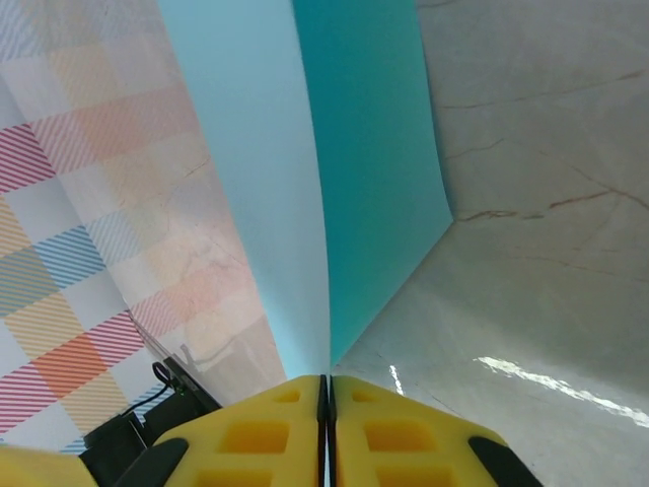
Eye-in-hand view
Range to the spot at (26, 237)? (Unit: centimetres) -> 62.3 cm.
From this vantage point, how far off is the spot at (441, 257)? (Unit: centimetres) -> 9.8 cm.
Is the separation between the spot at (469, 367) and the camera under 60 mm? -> No.
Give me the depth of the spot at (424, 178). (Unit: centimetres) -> 8.6 cm.
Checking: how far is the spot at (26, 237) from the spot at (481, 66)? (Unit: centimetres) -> 73.9 cm.
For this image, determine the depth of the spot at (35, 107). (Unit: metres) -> 0.453 m.
